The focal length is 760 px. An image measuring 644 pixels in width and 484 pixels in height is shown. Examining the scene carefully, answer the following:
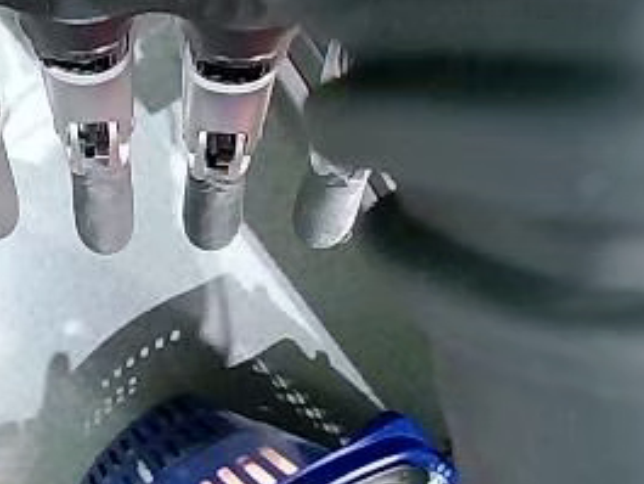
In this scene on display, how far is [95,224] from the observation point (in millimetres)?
194

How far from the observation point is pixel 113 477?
1.740 feet

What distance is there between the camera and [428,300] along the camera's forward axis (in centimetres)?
6.9

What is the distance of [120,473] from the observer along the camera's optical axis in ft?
1.736

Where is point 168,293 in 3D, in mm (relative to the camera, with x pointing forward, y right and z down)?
(676, -134, 43)

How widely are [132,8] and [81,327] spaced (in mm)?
618

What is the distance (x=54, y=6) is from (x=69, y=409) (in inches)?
25.09

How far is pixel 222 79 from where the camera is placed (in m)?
0.152

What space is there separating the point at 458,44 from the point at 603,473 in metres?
0.037

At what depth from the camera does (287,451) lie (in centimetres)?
44.4

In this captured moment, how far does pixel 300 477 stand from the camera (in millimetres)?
413

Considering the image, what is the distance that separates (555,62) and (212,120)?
11.6 centimetres

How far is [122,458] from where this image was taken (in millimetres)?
539

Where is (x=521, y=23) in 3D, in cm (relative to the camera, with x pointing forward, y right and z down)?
(5.6, 1.2, -1.3)

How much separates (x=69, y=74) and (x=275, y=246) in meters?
0.515

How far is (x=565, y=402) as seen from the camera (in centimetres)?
6.6

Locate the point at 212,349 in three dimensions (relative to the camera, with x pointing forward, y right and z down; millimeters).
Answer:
(684, -96, 94)

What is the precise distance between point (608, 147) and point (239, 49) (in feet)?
0.306
